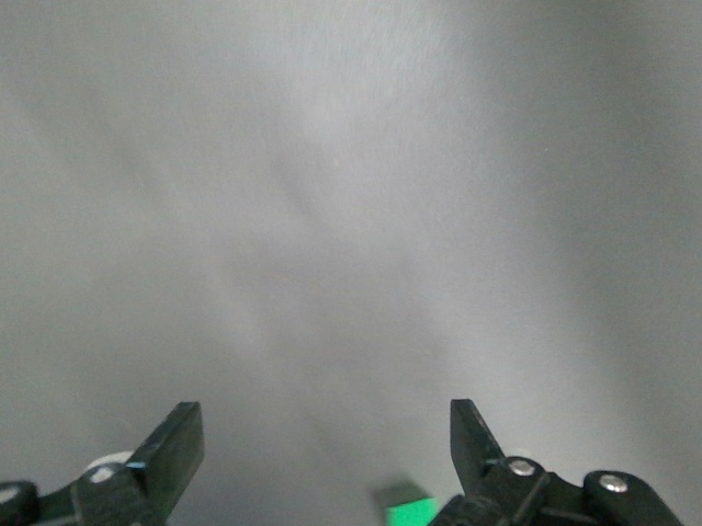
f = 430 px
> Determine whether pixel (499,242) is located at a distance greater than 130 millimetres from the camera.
Yes.
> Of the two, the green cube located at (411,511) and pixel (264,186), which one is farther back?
green cube located at (411,511)
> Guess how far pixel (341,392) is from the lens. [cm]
31.0
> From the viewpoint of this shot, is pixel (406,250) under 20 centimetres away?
No.
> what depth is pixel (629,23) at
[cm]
24.9
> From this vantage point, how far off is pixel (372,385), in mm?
307
